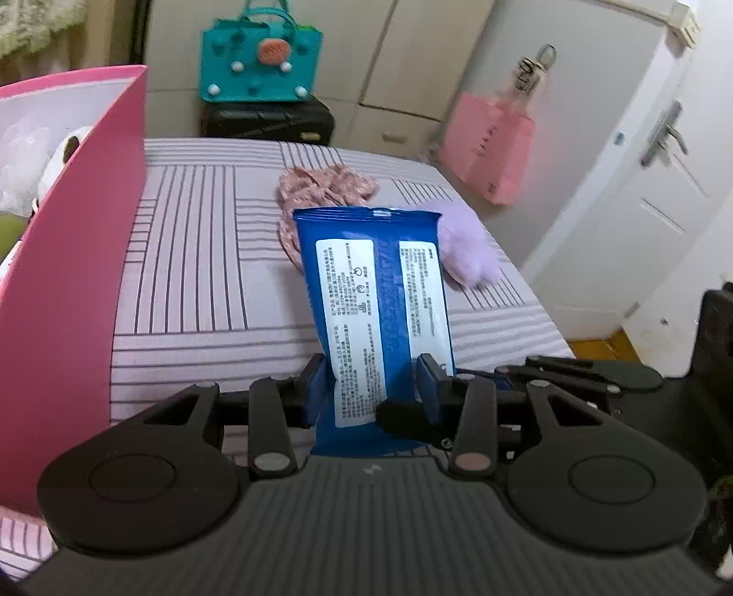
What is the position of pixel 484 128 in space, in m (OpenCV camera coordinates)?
(0.336, -0.455, 0.898)

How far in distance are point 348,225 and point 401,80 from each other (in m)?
1.06

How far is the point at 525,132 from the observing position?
77.0 centimetres

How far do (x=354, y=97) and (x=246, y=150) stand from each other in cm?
81.5

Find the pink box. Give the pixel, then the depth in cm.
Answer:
(78, 257), 10.8 cm

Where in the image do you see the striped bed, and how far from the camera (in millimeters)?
(206, 257), 225 millimeters

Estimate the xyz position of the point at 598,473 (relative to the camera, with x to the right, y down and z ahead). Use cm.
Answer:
(4.4, 3.7, 4.7)

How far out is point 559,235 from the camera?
2.655 ft

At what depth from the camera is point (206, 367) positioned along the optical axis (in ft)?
0.56

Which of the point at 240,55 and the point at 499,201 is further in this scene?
the point at 499,201

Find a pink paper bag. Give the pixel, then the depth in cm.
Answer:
(494, 146), 86.1 cm

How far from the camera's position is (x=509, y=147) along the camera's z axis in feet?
2.65

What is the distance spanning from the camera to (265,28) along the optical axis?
23.99 inches

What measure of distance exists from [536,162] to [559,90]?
22.4cm

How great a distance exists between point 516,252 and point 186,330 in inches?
35.53

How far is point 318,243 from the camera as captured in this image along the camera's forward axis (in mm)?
168

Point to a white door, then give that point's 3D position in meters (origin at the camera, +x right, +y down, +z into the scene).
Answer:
[641,192], at (0.780, -0.260, 0.727)

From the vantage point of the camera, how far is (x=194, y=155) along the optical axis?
30.7cm

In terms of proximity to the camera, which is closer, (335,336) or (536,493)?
(536,493)

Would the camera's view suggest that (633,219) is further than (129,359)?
Yes

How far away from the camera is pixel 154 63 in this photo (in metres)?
0.66
